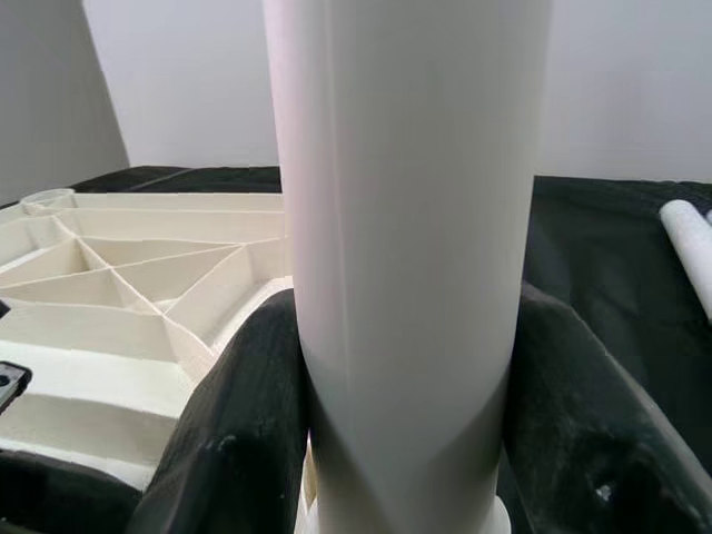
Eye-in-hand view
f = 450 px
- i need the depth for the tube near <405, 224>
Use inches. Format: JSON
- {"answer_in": 2.1}
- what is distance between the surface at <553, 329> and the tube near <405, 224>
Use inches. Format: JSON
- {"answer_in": 1.2}
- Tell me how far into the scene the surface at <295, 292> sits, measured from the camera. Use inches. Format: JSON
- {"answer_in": 2.6}
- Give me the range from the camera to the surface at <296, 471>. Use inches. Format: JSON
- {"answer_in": 2.6}
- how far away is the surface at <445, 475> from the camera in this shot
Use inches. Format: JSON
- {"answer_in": 2.7}
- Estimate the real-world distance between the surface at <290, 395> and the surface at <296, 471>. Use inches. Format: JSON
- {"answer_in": 0.4}
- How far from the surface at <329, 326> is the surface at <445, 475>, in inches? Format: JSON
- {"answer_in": 1.2}
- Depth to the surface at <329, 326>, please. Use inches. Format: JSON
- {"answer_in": 2.4}
